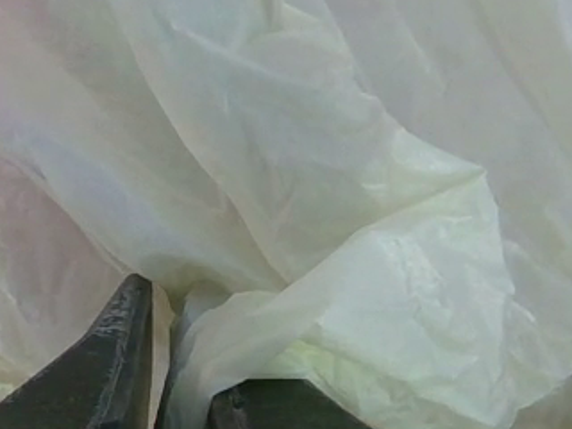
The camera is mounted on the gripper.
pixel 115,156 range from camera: 174 mm
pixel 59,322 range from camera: 186 mm
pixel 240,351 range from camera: 102 mm
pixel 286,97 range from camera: 171 mm
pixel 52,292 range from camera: 187 mm
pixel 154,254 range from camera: 162 mm
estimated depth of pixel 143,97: 179 mm
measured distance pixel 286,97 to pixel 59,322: 78 mm
